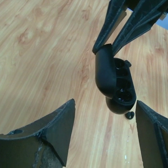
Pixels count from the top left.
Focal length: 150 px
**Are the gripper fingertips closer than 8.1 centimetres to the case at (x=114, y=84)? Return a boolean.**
True

